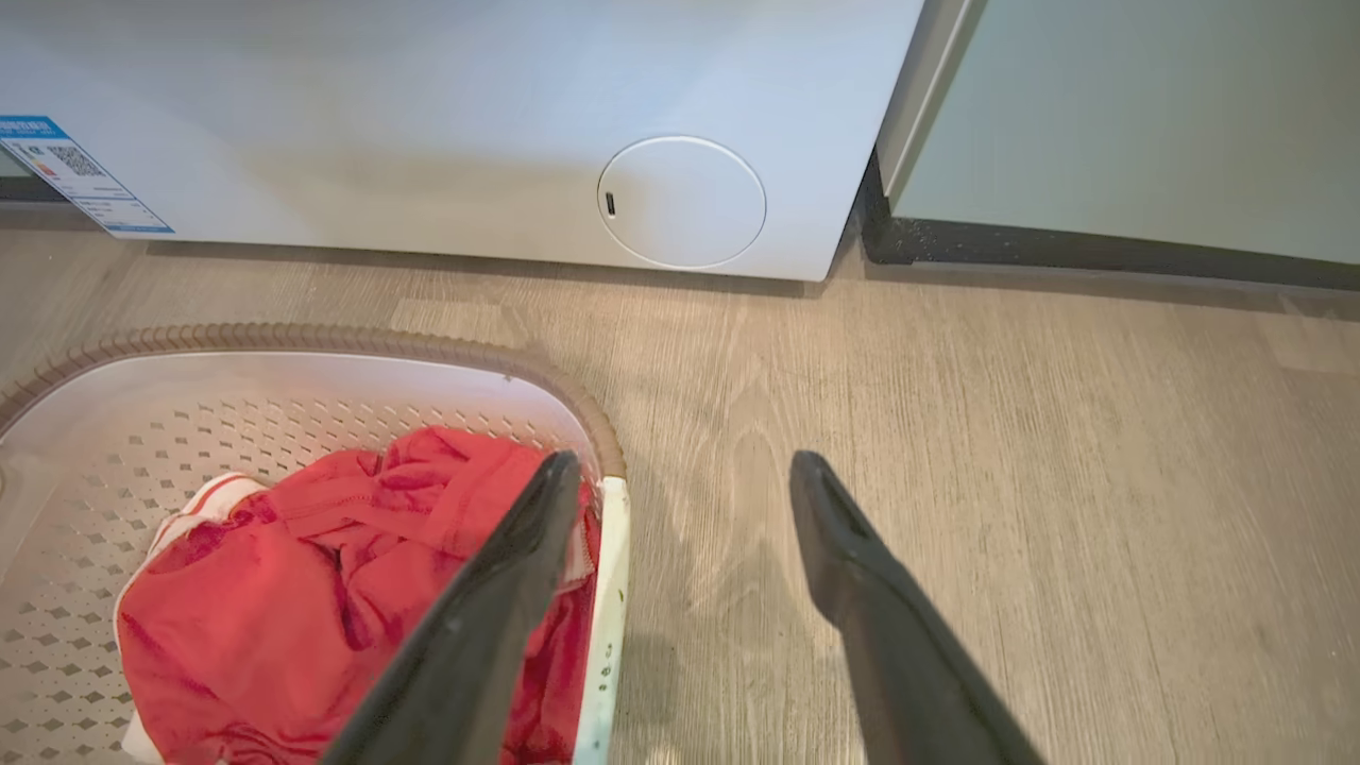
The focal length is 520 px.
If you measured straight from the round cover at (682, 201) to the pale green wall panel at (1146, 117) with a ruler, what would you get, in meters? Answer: 0.263
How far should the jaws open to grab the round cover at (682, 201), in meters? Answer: 0.108
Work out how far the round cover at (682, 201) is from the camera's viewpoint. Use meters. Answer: 0.339
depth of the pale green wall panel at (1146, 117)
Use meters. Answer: 0.273
